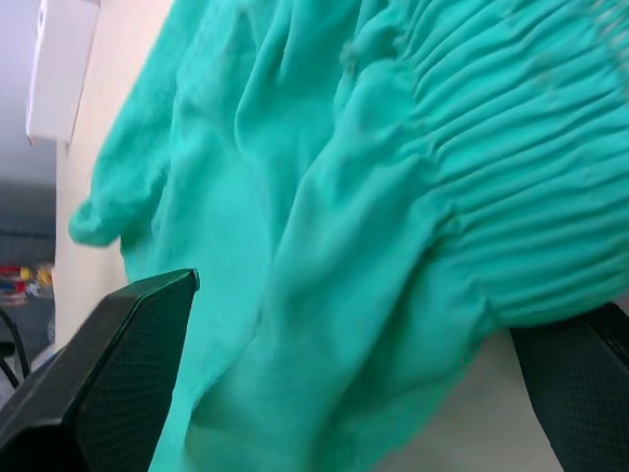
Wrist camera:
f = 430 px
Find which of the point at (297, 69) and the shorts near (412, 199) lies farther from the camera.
The point at (297, 69).
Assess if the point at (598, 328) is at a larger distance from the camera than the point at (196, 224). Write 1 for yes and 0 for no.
0
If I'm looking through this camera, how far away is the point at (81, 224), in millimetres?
Approximately 242 millimetres.
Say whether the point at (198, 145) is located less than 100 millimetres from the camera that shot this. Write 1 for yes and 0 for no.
0
